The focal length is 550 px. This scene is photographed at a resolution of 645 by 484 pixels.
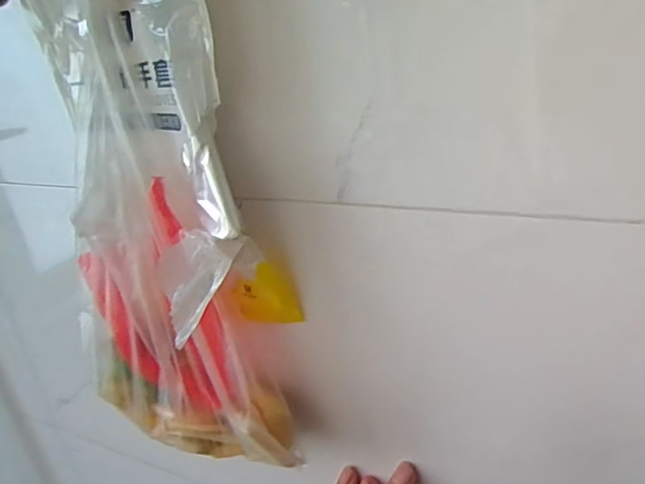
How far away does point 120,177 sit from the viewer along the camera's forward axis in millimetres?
355

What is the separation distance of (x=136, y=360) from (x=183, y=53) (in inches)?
8.77

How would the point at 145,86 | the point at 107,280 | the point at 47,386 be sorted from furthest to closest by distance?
the point at 47,386
the point at 107,280
the point at 145,86

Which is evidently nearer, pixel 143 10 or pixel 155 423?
pixel 143 10

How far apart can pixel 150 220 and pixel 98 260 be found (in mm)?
54

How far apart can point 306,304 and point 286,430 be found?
3.74 inches

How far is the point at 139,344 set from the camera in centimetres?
39.4

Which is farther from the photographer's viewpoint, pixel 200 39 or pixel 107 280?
pixel 107 280

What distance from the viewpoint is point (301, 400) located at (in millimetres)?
403

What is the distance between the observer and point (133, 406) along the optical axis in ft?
1.400

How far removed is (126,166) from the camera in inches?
13.81

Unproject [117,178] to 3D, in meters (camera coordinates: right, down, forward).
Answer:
(-0.131, -0.041, 0.357)

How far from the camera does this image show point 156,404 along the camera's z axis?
416 millimetres

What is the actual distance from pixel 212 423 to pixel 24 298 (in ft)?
1.888

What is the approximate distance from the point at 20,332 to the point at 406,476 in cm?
73.8

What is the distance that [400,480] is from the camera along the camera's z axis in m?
0.381

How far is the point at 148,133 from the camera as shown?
1.132ft

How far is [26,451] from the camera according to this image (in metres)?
0.735

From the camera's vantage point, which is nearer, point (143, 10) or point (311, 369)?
point (143, 10)

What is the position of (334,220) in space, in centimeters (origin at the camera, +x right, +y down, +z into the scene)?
(0.8, -1.4, 36.4)

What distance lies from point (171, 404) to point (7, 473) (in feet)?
1.610

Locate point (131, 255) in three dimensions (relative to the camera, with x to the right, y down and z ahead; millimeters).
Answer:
(-125, 8, 366)

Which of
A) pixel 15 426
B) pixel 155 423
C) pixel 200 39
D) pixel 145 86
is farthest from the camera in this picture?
pixel 15 426
